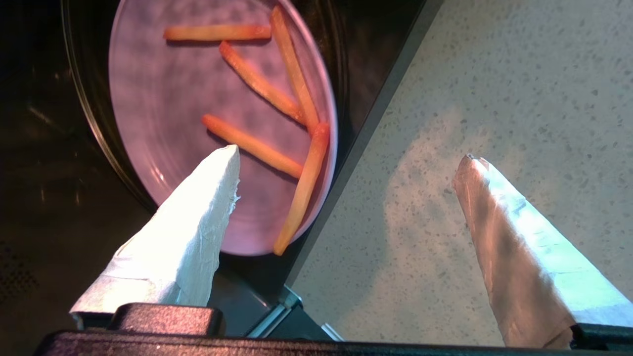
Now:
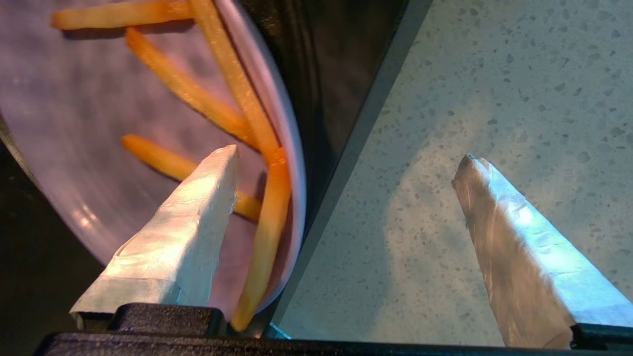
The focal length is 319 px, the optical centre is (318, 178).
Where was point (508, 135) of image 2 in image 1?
[473, 131]
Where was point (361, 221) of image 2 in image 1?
[366, 197]
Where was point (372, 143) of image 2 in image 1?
[378, 136]
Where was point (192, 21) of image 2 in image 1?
[270, 39]
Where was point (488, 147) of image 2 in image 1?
[461, 139]
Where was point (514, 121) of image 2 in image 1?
[478, 121]
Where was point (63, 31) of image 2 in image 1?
[167, 41]
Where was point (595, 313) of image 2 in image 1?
on the gripper
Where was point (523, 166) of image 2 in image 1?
[484, 154]
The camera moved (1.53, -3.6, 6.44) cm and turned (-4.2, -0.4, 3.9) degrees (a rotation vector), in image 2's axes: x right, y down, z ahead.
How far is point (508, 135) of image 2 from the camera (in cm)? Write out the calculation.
Match in image 1: (473, 131)
Lens distortion: small
With the camera's turn undone = (473, 131) rotated by (4.2, 0.4, -3.9) degrees = (474, 96)
Disparity in y = 96 - 135 = -39 px
Pixels from centre = 96 - 178 = -82 px
Depth = (focal length · move down - pixels from centre · move ahead) / disparity = (319 · (-3.6) - (-82) · 6.44) / (-39) = (-1148.4 - (-528.08)) / (-39) = -620.32 / (-39) = 15.9 cm
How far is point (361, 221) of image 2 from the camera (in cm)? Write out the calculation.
Match in image 1: (366, 197)
Lens distortion: small
With the camera's turn undone = (366, 197) rotated by (4.2, 0.4, -3.9) degrees = (369, 170)
Disparity in y = 170 - 221 = -51 px
Pixels from centre = 170 - 178 = -8 px
Depth = (focal length · move down - pixels from centre · move ahead) / disparity = (319 · (-3.6) - (-8) · 6.44) / (-51) = (-1148.4 - (-51.52)) / (-51) = -1096.88 / (-51) = 21.5 cm
